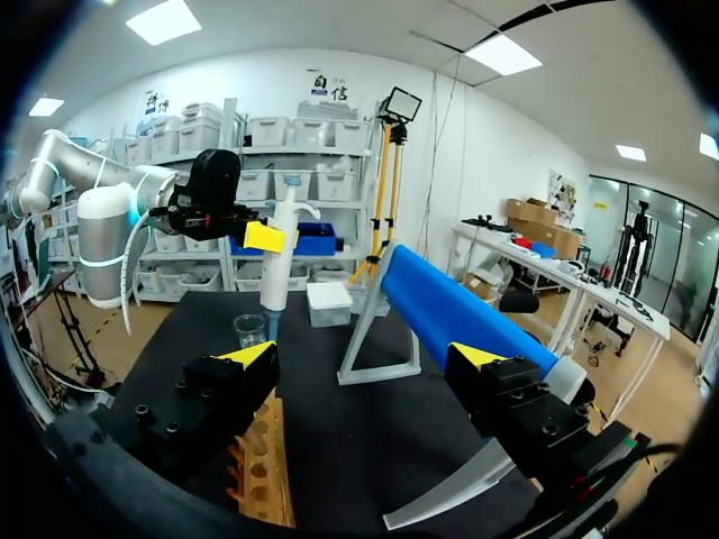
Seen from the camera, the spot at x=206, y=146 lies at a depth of 144.1 cm.
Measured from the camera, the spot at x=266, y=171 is 150.7 cm away.
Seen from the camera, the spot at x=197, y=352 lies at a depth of 40.7 cm.
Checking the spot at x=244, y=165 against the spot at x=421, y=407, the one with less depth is the spot at x=421, y=407.
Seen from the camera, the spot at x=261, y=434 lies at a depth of 20.3 cm.
